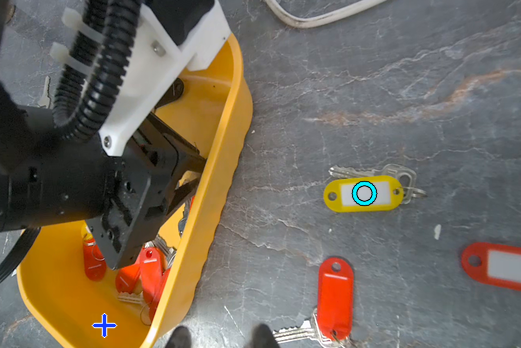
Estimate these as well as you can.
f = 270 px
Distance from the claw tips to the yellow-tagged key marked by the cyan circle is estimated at 13.8 cm.
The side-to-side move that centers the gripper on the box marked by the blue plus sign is 9.8 cm left.
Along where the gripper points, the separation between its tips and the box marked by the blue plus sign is 8.2 cm.
